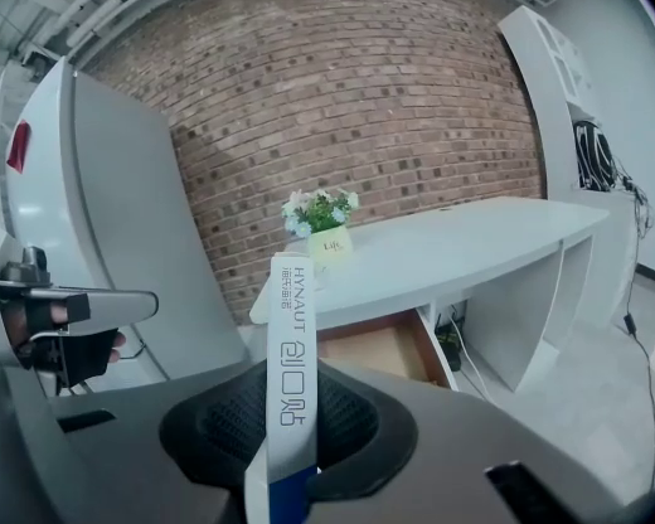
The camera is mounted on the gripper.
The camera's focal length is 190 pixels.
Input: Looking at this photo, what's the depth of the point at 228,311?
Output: The camera is 82.4cm from the point at 228,311.
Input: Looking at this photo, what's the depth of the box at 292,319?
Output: The camera is 9.9cm from the box at 292,319.
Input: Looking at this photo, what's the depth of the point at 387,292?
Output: The camera is 27.9cm from the point at 387,292.
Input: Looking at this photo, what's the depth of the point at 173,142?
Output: The camera is 61.9cm from the point at 173,142.
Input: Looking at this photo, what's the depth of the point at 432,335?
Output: The camera is 36.3cm from the point at 432,335.
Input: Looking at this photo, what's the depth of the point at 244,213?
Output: The camera is 77.1cm from the point at 244,213.
